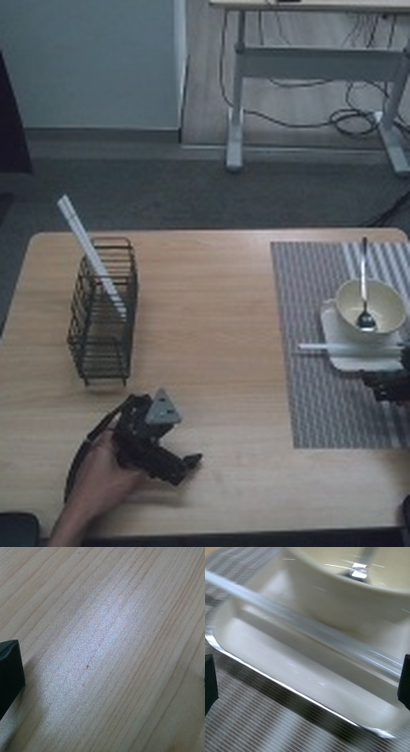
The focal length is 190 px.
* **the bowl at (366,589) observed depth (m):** 0.088
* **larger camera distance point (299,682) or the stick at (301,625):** stick at (301,625)
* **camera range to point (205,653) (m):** 0.131
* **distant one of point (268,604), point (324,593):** point (268,604)
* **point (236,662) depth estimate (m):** 0.131
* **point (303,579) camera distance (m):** 0.104
